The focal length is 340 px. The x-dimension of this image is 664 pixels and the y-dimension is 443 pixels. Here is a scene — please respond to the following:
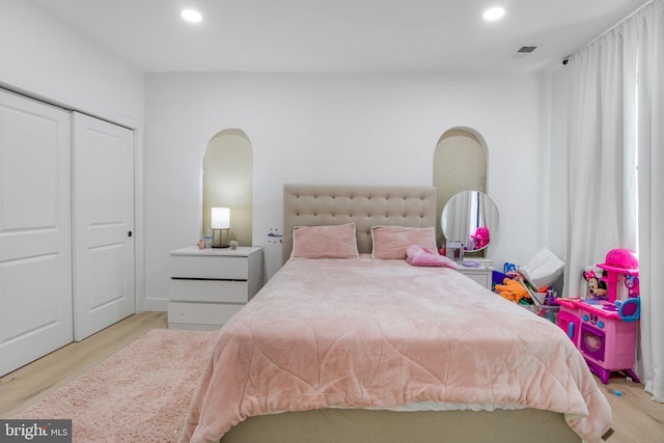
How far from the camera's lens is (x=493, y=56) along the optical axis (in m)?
3.15

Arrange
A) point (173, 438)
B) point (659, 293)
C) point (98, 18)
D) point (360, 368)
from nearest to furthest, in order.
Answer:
1. point (360, 368)
2. point (173, 438)
3. point (659, 293)
4. point (98, 18)

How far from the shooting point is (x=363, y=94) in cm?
359

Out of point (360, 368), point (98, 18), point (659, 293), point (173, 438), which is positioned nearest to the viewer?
point (360, 368)

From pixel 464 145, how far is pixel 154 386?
3.45 metres

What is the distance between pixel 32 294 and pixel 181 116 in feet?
6.85

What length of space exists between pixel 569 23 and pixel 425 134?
1.40m

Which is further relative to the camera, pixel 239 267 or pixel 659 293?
pixel 239 267

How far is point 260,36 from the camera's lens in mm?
2824

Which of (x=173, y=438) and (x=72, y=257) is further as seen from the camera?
(x=72, y=257)

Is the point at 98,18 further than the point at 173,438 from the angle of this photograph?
Yes

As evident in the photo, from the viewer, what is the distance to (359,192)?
3.47 metres

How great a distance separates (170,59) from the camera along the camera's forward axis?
10.8 ft

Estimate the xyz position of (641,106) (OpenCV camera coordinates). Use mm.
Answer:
(2077, -772, 2307)

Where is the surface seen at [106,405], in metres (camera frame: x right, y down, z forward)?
(-1.27, 1.03, 1.94)

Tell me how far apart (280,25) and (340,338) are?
2382mm

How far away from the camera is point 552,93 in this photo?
3.49 metres

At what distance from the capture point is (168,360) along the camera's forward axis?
8.21 ft

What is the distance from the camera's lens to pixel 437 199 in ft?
12.0

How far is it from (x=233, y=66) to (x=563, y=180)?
11.3ft

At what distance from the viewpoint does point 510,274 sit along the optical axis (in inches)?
130

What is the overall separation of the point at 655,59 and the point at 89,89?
421cm

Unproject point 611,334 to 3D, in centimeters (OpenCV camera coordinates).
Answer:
(186, 75, 229)
